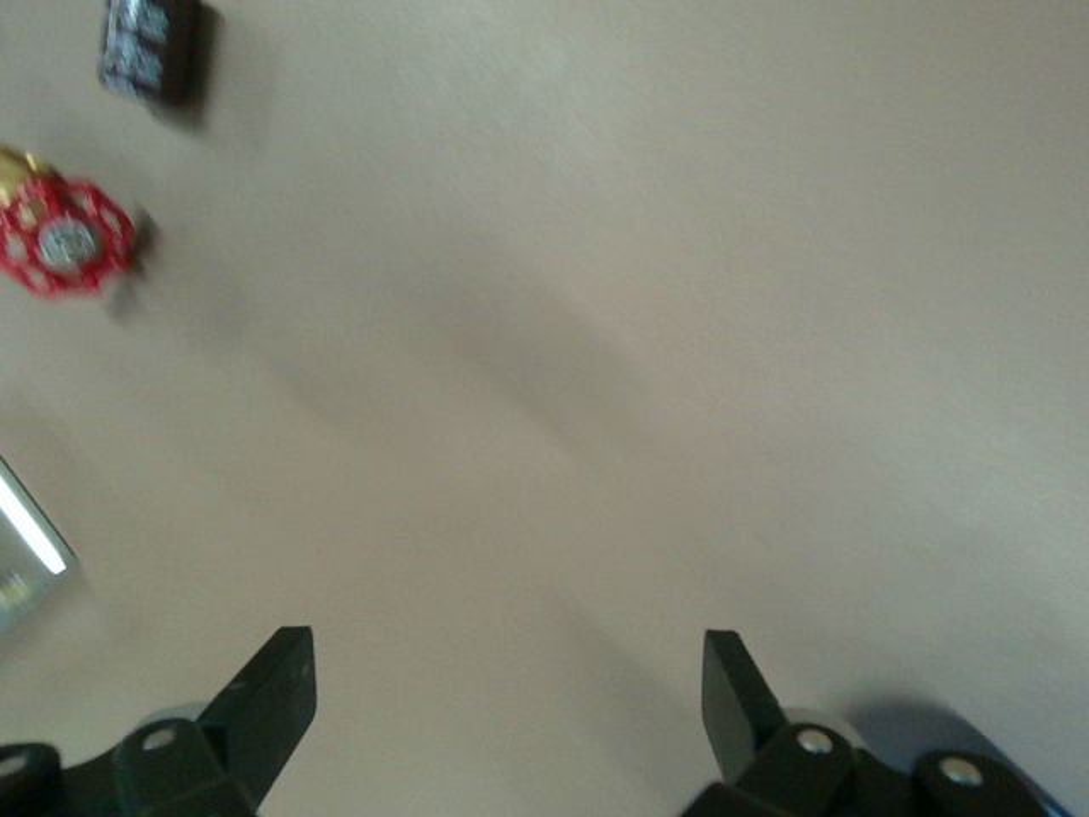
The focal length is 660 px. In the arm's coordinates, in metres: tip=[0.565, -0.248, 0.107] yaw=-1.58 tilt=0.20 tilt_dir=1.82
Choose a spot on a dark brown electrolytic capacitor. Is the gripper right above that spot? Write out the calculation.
Dark brown electrolytic capacitor: at (145, 63)
Going straight down, the gripper lands at: (579, 527)
Error right in the image ≈ -0.166 m
Error up in the image ≈ 0.188 m
Image right, in the arm's axes = (cos(yaw), sin(yaw)) = (cos(-1.58), sin(-1.58)) = (-0.009, -1.000)
Image up, in the arm's axes = (-sin(yaw), cos(yaw)) = (1.000, -0.009)
Move = error right × image right + error up × image up = -0.166 × (-0.009, -1.000) + 0.188 × (1.000, -0.009) = (0.189, 0.164) m
New position = tip + move = (0.565, -0.248) + (0.189, 0.164) = (0.754, -0.084) m
Length of the move = √(0.189² + 0.164²) = 0.250 m
Lined up (within 0.02 m)? 0.250 ≥ 0.02, so no
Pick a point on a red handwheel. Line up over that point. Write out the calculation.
Red handwheel: at (65, 237)
Going straight down, the gripper lands at: (579, 527)
Error right in the image ≈ -0.208 m
Error up in the image ≈ 0.124 m
Image right, in the arm's axes = (cos(yaw), sin(yaw)) = (cos(-1.58), sin(-1.58)) = (-0.009, -1.000)
Image up, in the arm's axes = (-sin(yaw), cos(yaw)) = (1.000, -0.009)
Move = error right × image right + error up × image up = -0.208 × (-0.009, -1.000) + 0.124 × (1.000, -0.009) = (0.126, 0.207) m
New position = tip + move = (0.565, -0.248) + (0.126, 0.207) = (0.691, -0.041) m
Length of the move = √(0.126² + 0.207²) = 0.242 m
Lined up to begin with (within 0.02 m)? 0.242 ≥ 0.02, so no
